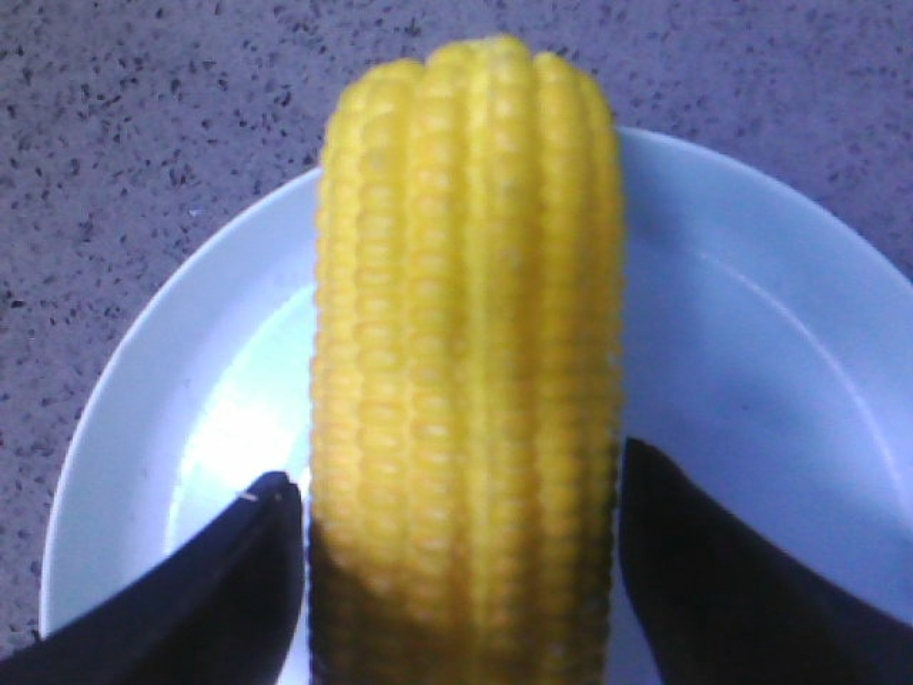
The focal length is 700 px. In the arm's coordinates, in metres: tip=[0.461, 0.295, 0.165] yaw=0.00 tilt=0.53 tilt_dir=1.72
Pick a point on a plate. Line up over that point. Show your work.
Plate: pixel (768, 324)
Going straight down, the gripper lands at: (470, 518)
Gap right in the image ≈ 0.060 m
Gap up in the image ≈ 0.035 m
Image right, in the arm's axes = (cos(yaw), sin(yaw)) = (cos(0.00), sin(0.00)) = (1.000, 0.000)
Image up, in the arm's axes = (-sin(yaw), cos(yaw)) = (0.000, 1.000)
Move = gap right * image right + gap up * image up = 0.060 * (1.000, 0.000) + 0.035 * (0.000, 1.000) = (0.060, 0.035) m
New position = tip + move = (0.461, 0.295) + (0.060, 0.035) = (0.521, 0.330) m
Length of the move = sqrt(0.060^2 + 0.035^2) = 0.069 m
Lined up before the move (within 0.02 m)? 0.069 >= 0.02, so no
